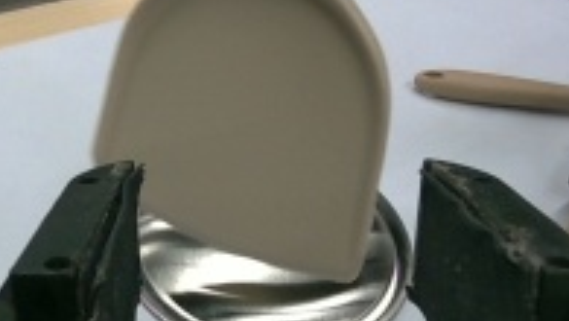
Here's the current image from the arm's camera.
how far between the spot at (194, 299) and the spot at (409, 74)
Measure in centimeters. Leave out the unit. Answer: 26.0
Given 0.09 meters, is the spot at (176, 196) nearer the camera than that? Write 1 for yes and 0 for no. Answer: 0
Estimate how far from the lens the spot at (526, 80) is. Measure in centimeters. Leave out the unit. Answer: 44.7
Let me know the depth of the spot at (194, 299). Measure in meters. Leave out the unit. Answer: 0.293
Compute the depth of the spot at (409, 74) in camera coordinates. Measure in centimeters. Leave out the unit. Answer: 47.6
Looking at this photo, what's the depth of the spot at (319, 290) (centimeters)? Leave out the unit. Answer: 30.8
